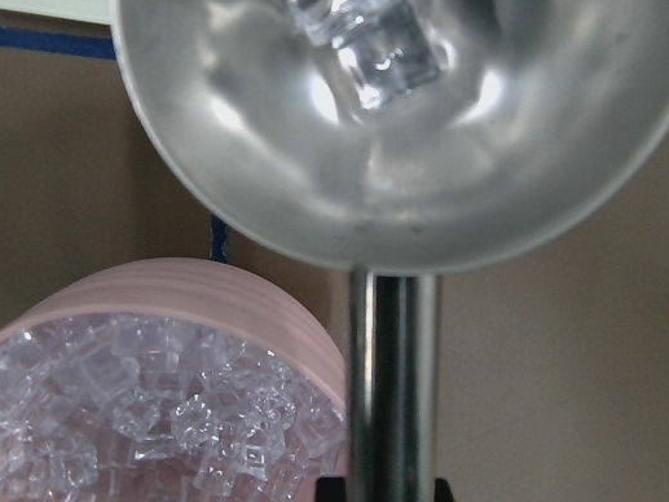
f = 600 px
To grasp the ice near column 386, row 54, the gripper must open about 0.8 inches.
